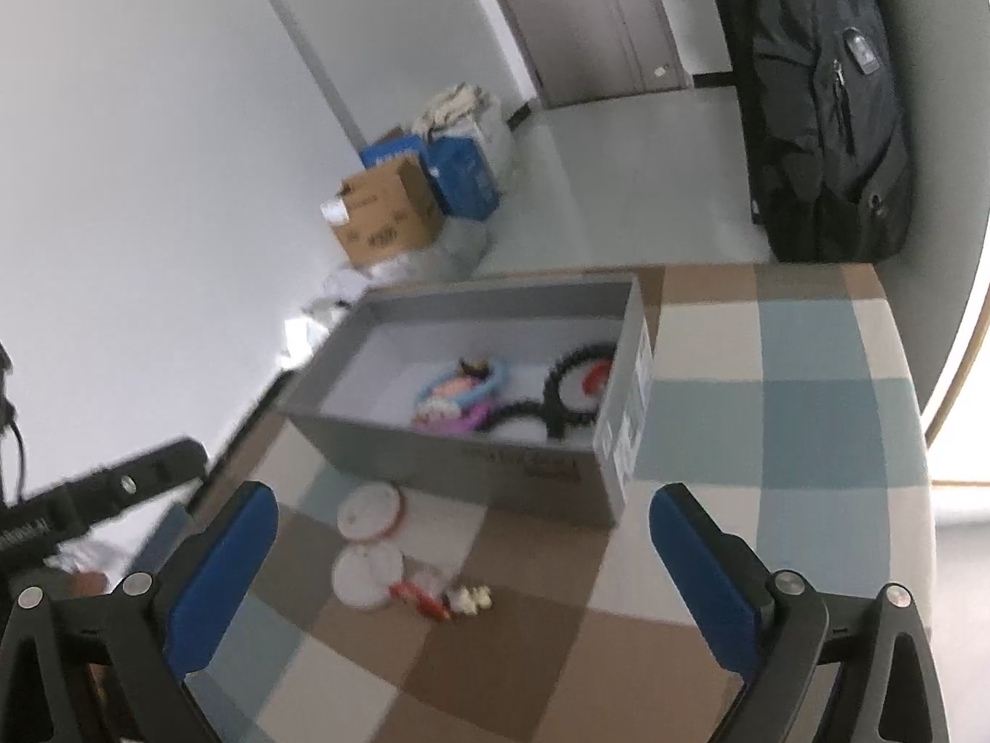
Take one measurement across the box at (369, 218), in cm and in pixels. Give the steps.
Physical size ≈ 29.2 cm
Opposite edges: (335, 234), (432, 191)
Size in the image = √((432 - 335)² + (234 - 191)²) = 106 px
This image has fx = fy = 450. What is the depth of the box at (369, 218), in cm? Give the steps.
Distance = focal length · physical size / size in the image = 450 · 29.2 / 106 = 124.0 cm
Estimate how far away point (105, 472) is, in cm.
12.1
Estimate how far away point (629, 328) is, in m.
0.179
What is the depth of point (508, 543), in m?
0.195
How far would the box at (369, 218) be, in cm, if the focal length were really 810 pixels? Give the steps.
Distance = focal length · physical size / size in the image = 810 · 29.2 / 106 = 223.1 cm
